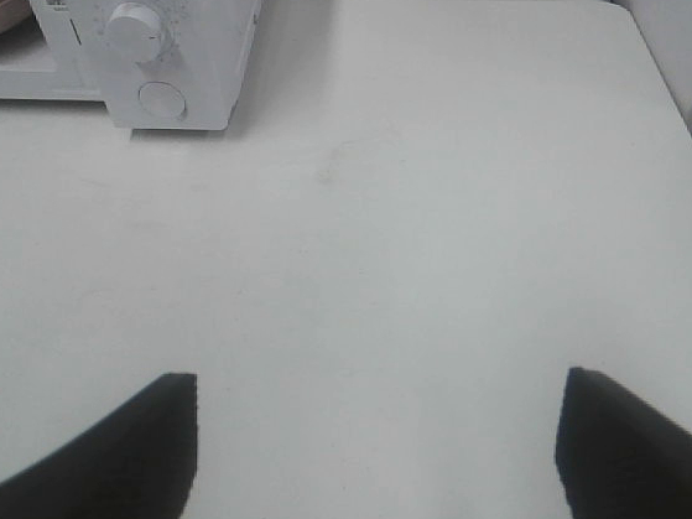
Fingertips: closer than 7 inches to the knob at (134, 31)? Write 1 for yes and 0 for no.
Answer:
0
